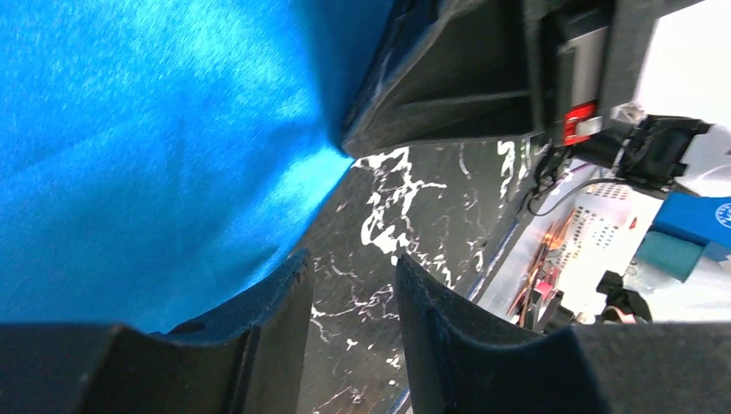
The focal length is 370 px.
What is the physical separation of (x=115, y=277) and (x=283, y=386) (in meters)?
0.07

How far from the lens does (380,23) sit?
160 mm

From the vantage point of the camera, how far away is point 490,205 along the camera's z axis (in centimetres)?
37.4

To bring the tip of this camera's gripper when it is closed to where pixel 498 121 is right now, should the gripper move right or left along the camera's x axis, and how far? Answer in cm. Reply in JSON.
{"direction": "right", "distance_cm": 5.6}

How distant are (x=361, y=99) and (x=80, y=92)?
0.09 metres

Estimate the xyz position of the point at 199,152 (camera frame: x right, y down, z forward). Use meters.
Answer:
(-0.053, -0.020, 0.124)

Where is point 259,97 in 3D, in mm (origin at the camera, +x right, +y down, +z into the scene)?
(-35, -40, 133)

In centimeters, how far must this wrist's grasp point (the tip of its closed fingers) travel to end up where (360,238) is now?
7.4

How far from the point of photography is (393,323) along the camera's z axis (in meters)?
0.32

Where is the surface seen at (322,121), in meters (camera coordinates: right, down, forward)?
(-0.015, -0.038, 0.160)

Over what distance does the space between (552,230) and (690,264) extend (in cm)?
207.4

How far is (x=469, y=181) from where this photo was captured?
0.31 meters

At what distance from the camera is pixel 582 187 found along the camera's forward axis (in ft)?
2.21

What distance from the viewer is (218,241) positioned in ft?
0.48

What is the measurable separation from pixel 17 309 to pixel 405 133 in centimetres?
14.0

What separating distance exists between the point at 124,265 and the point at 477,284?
41.5 cm

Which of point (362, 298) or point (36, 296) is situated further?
point (362, 298)

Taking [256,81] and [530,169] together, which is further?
[530,169]

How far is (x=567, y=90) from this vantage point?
0.11 metres

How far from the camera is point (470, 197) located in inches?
12.75

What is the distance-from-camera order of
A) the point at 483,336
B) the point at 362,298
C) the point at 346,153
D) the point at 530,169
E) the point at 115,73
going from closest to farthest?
1. the point at 483,336
2. the point at 115,73
3. the point at 346,153
4. the point at 362,298
5. the point at 530,169

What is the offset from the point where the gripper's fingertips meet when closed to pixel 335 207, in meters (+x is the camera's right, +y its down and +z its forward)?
(-0.009, -0.019, 0.044)

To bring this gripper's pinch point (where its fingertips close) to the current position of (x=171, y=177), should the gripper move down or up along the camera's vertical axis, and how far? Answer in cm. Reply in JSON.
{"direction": "up", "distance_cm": 2.9}

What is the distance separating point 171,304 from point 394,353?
0.834 ft

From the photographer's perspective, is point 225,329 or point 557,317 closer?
point 225,329

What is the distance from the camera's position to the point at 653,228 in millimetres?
2218

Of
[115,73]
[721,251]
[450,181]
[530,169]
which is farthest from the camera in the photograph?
[721,251]
